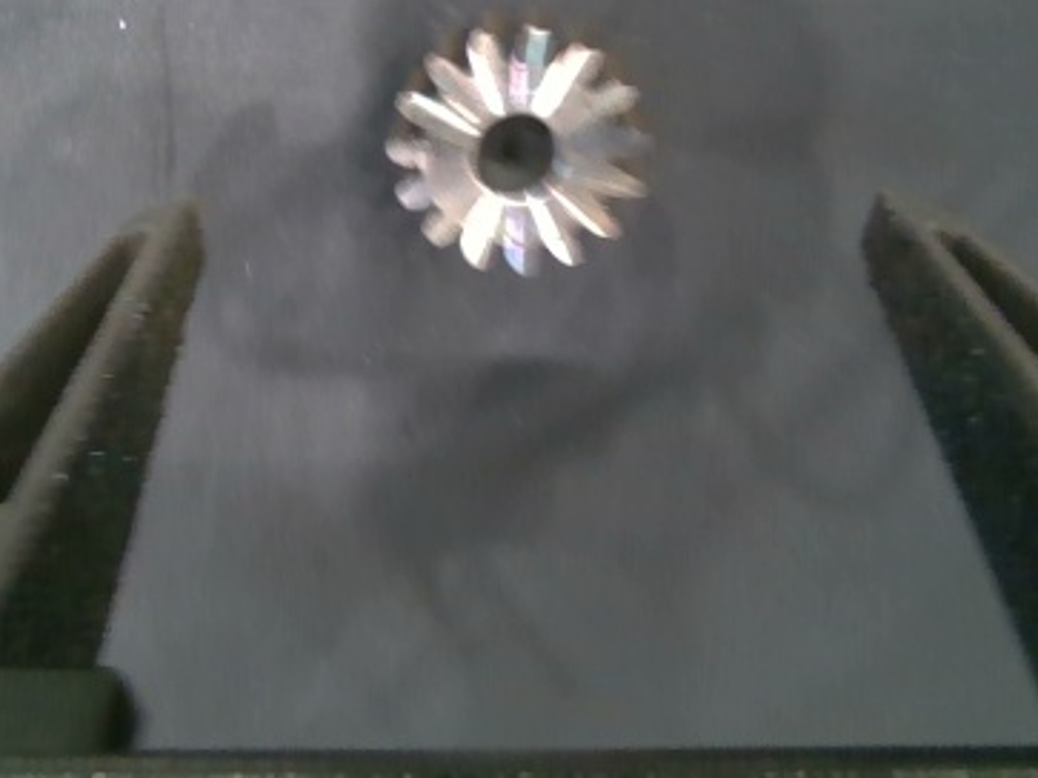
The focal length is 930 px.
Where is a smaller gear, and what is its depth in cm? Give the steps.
Location: (521, 138)
Edges: (408, 176), (633, 123)
Span in the image = √((633 − 408)² + (176 − 123)²) = 231 px
True span ≈ 4.0 cm
Distance from the camera = focal length × true span / span in the image = 930 × 4.0 / 231 = 16.1 cm
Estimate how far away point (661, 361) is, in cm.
20.2
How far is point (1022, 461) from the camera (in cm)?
8.9
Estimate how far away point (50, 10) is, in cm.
17.7
